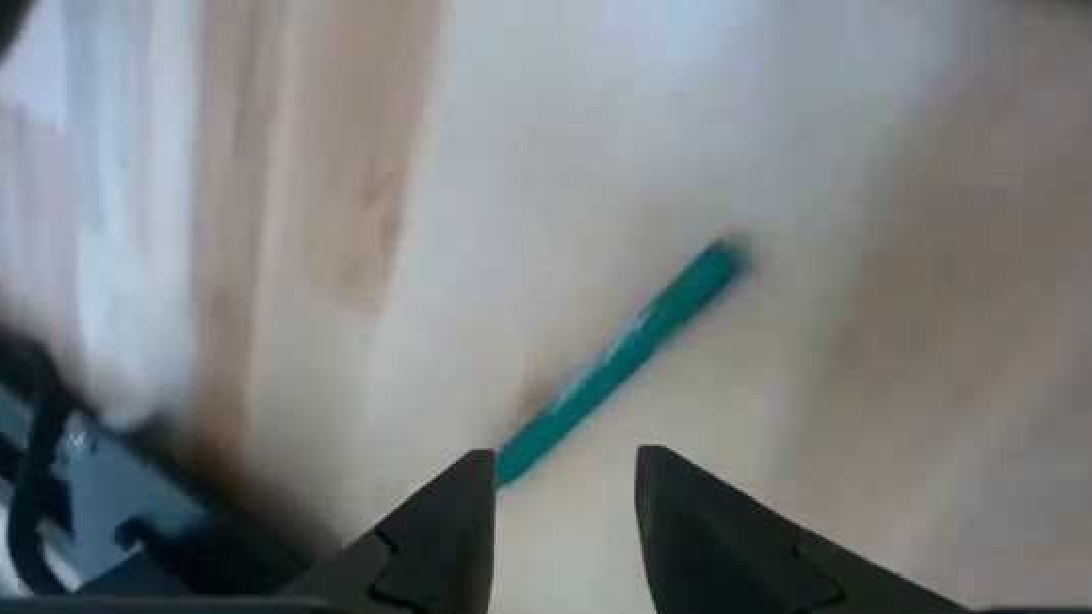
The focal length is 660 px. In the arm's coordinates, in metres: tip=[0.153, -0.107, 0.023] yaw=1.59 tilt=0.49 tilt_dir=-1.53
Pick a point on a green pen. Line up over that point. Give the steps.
Green pen: at (616, 363)
Where the gripper would land: (640, 400)
Gap right in the picture ≈ -0.005 m
Gap up in the picture ≈ 0.009 m
Picture right, in the arm's axes = (cos(yaw), sin(yaw)) = (cos(1.59), sin(1.59)) = (-0.019, 1.000)
Picture up, in the arm's axes = (-sin(yaw), cos(yaw)) = (-1.000, -0.019)
Move = gap right × picture right + gap up × picture up = -0.005 × (-0.019, 1.000) + 0.009 × (-1.000, -0.019) = (-0.009, -0.005) m
New position = tip + move = (0.153, -0.107) + (-0.009, -0.005) = (0.144, -0.112) m
Length of the move = √((-0.009)² + (-0.005)²) = 0.010 m
Lined up to begin with (within 0.02 m)? 0.010 < 0.02, so yes
